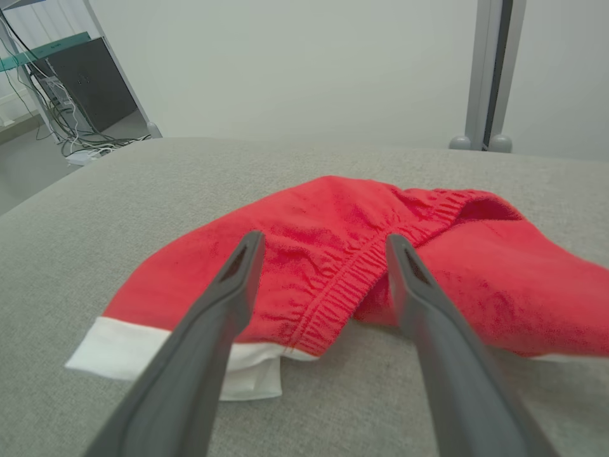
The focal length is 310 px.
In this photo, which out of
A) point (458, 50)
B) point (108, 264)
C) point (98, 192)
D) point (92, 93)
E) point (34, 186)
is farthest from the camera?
point (92, 93)

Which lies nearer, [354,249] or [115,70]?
[354,249]

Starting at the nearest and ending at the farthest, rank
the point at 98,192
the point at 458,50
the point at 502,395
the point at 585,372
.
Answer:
the point at 502,395 < the point at 585,372 < the point at 98,192 < the point at 458,50

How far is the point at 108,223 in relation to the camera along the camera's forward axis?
34.0 cm

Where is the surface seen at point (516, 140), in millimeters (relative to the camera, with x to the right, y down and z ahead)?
(391, -163, 535)

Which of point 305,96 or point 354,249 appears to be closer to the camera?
point 354,249

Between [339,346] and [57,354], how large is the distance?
0.199m

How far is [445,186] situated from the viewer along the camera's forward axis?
0.879 feet

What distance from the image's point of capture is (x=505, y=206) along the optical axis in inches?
6.60

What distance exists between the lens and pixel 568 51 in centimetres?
42.0

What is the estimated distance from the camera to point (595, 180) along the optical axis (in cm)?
24.1

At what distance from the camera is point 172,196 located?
0.356 meters

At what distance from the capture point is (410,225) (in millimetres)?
167

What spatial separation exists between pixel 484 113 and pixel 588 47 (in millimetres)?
167

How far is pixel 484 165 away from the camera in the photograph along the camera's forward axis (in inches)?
11.40

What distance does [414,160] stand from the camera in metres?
0.321

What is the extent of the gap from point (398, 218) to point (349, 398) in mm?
98

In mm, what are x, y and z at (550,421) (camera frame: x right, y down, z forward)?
(107, 85, 123)

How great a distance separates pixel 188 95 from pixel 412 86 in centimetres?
63.0

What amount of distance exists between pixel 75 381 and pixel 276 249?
0.161 metres

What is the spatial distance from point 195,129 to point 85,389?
0.898 meters

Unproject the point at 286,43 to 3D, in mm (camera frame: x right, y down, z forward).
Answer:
(-37, -381, 632)
